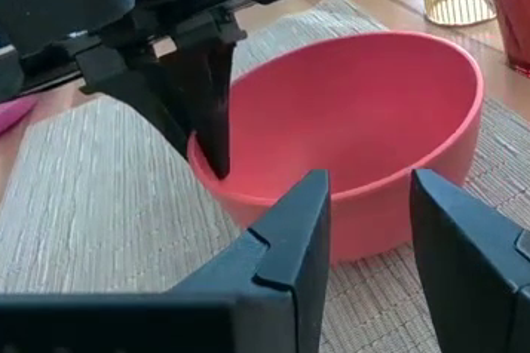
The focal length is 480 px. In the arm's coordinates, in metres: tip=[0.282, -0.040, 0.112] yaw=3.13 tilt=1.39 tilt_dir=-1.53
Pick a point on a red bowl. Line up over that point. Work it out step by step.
Red bowl: at (352, 131)
Going straight down, the gripper lands: below the image
Gap right in the image ≈ -0.026 m
Gap up in the image ≈ 0.175 m
Image right, in the arm's axes = (cos(yaw), sin(yaw)) = (cos(3.13), sin(3.13)) = (-1.000, 0.012)
Image up, in the arm's axes = (-sin(yaw), cos(yaw)) = (-0.012, -1.000)
Move = gap right × image right + gap up × image up = -0.026 × (-1.000, 0.012) + 0.175 × (-0.012, -1.000) = (0.024, -0.175) m
Target = tip + move = (0.282, -0.040) + (0.024, -0.175) = (0.306, -0.215) m
Length of the move = √(0.024² + (-0.175)²) = 0.177 m
Lined up to begin with (within 0.02 m)? 0.177 ≥ 0.02, so no
